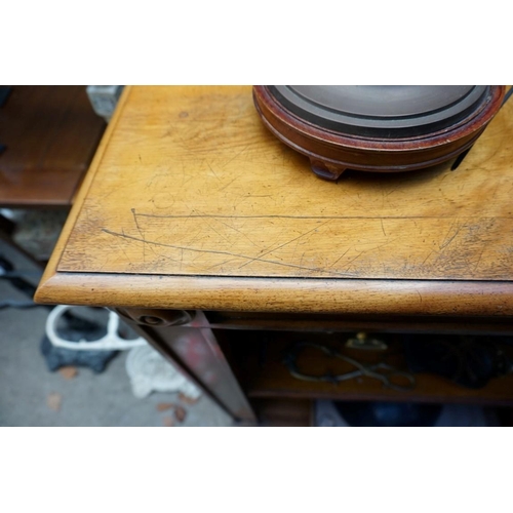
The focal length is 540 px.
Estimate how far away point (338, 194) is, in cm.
48.5
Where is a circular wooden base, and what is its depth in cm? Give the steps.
Position in the image: (372, 149)
Opposite edges: (264, 122), (475, 141)
Apparent size = √((475 - 264)² + (141 - 122)²) = 212 px
Physical size ≈ 18.0 cm
Distance from the camera = focal length × physical size / apparent size = 540 × 18.0 / 212 = 45.8 cm
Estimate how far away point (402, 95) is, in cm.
44.7
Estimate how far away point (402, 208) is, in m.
0.47
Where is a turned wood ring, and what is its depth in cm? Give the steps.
Position in the image: (377, 122)
Opposite edges: (264, 122), (491, 118)
Apparent size = √((491 - 264)² + (122 - 118)²) = 227 px
Physical size ≈ 19.1 cm
Distance from the camera = focal length × physical size / apparent size = 540 × 19.1 / 227 = 45.4 cm
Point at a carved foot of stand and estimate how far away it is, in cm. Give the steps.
Position in the image: (326, 169)
Opposite edges: (310, 164), (341, 173)
Apparent size = √((341 - 310)² + (173 - 164)²) = 32 px
Physical size ≈ 2.9 cm
Distance from the camera = focal length × physical size / apparent size = 540 × 2.9 / 32 = 48.9 cm
